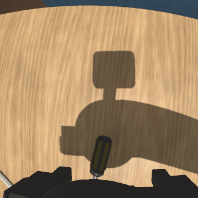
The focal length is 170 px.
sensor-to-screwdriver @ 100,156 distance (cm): 19
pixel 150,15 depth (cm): 21
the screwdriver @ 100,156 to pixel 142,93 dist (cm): 9
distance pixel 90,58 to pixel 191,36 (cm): 15
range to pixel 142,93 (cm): 21
